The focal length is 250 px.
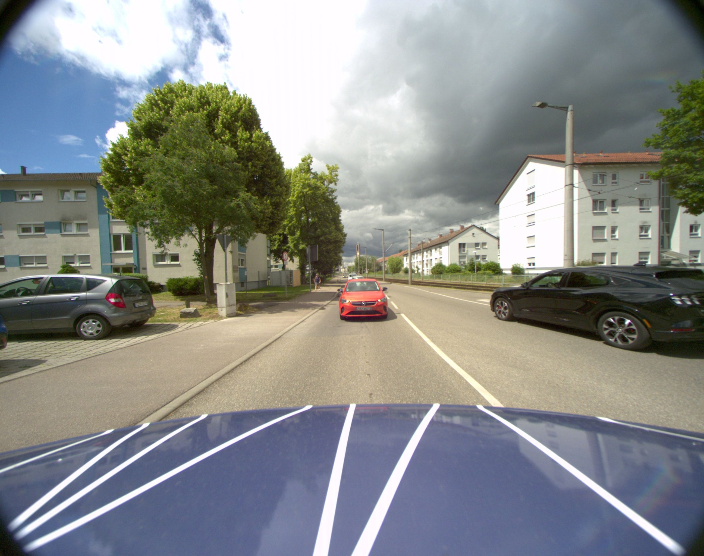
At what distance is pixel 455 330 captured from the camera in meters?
7.18

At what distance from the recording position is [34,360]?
4.94 m

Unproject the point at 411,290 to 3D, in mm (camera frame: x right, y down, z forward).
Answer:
(5131, 879, 21954)

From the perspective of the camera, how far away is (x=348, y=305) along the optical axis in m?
8.71

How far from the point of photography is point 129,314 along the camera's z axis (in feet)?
21.1

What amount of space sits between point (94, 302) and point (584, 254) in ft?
116

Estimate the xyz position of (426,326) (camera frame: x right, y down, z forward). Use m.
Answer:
(2.32, 1.45, 7.87)

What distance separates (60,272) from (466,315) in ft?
99.9

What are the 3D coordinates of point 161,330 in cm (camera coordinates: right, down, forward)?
(-585, 152, 754)

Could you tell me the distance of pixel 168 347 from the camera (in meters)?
5.76

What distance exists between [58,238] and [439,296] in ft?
99.4

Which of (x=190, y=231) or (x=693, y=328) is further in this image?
(x=190, y=231)

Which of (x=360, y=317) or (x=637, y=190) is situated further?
(x=637, y=190)

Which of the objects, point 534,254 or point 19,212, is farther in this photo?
point 534,254

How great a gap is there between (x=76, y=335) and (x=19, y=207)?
85.5 ft

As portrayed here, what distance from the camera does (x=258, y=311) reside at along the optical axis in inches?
456

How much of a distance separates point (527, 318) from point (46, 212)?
1305 inches

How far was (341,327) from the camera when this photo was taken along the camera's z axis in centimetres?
821

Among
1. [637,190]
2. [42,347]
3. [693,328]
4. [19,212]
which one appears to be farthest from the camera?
[637,190]

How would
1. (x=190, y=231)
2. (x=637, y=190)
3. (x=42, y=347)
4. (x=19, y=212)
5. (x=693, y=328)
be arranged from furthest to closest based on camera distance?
(x=637, y=190) → (x=19, y=212) → (x=190, y=231) → (x=42, y=347) → (x=693, y=328)

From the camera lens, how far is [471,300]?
13.7 meters

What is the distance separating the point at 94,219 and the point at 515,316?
29507mm

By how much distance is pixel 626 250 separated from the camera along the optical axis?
2520cm
